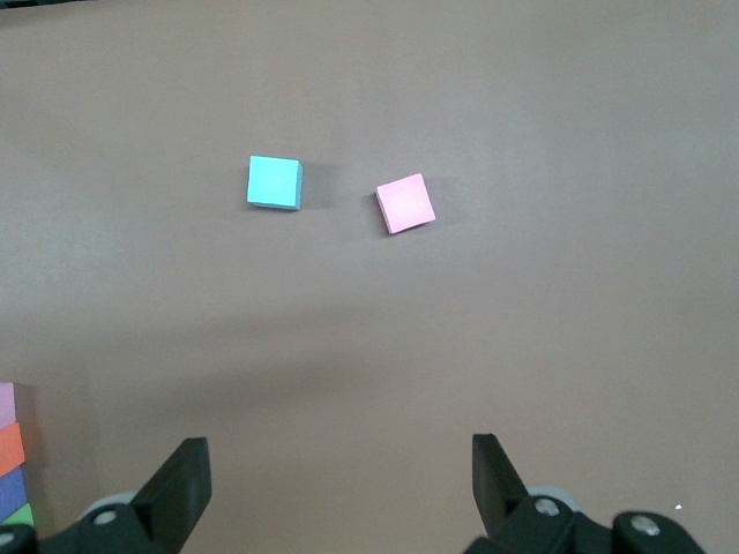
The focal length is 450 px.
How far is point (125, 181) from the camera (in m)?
0.623
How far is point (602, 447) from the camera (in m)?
0.662
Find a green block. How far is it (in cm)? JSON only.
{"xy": [24, 510], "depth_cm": 64.6}
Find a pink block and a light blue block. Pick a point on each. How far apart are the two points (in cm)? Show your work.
Pink block: at (404, 199), depth ≈ 57.1 cm
Light blue block: at (275, 178), depth ≈ 56.9 cm
Difference in the image plane ≈ 16.7 cm
Depth difference = 57.1 − 56.9 = 0.2 cm
Distance = √(difference in the image plane² + depth difference²) = √(16.7² + 0.2²) = 16.7 cm
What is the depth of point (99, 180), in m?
0.622
